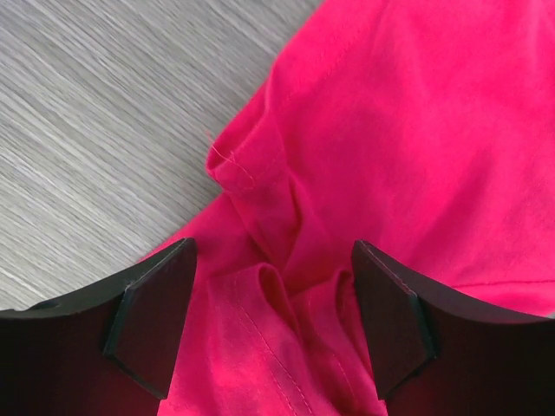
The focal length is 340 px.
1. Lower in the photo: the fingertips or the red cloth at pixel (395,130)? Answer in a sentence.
The fingertips are lower in the photo.
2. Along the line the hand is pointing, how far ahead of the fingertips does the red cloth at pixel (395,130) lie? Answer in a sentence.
Counting only the direction the gripper points, the red cloth is ahead of the jaw tips by 37 millimetres.
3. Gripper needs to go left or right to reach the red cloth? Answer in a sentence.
To bring the tool in line with the red cloth, nudge it right.
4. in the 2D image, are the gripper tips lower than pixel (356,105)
Yes.
